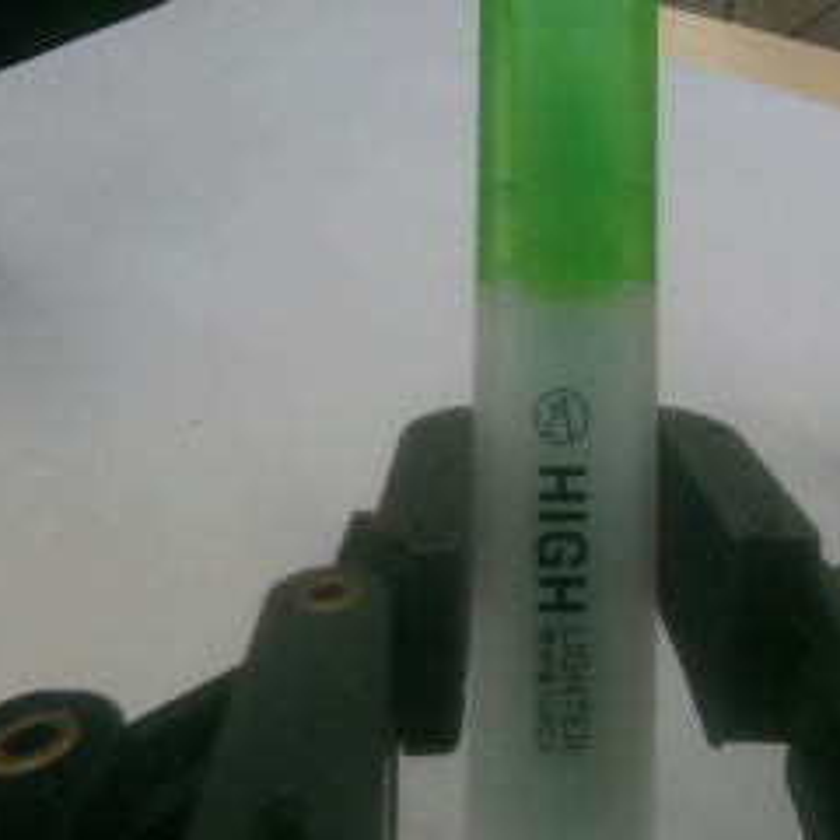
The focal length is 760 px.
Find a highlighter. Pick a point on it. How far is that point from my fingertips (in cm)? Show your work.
Where the fingertips would meet: pixel (556, 464), depth ≈ 11.2 cm
Highlighter: pixel (561, 729), depth ≈ 8.1 cm
Ahead = object depth − fingertip depth = 8.1 − 11.2 = -3.1 cm
Right of the fingertips ≈ -0.2 cm
Down from the fingertips ≈ 2.7 cm
Distance = √(ahead² + right² + down²) = √((-3.1)² + (-0.2)² + 2.7²) = 4.1 cm
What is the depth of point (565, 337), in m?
0.082
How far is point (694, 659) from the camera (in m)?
0.078
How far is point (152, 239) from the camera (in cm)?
32.7
